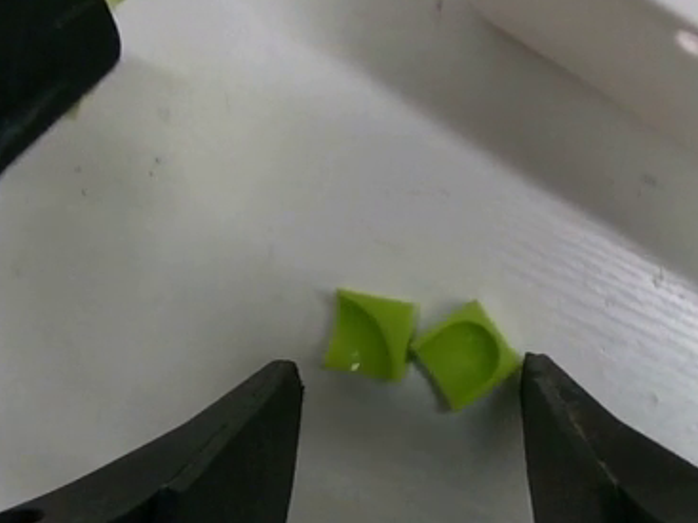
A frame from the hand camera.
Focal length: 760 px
Suppose the fingers open to 3.4 centimetres. Is the small green lego at (466, 358) too wide to slip between them? Answer yes or no.
No
Does the small green lego at (466, 358) have to shift right or left so it's in the horizontal middle of the photo?
Left
